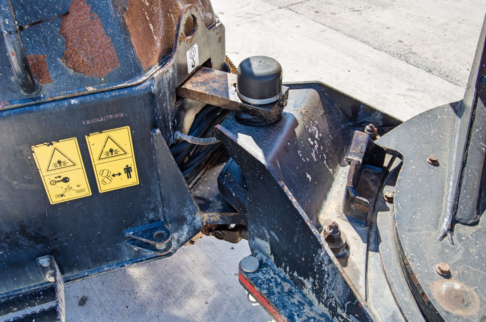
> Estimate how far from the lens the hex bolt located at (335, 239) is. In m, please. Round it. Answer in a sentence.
The camera is 1.3 m from the hex bolt located at (335, 239).
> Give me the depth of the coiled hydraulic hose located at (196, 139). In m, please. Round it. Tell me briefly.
Approximately 1.3 m.
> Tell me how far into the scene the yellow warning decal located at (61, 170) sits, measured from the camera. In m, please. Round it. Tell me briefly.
Around 1.2 m.
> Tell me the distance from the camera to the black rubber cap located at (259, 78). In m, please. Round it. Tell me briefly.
Somewhere near 1.2 m.
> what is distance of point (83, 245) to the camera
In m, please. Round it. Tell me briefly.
The camera is 1.3 m from point (83, 245).
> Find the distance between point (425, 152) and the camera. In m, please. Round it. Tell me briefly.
Approximately 1.3 m.
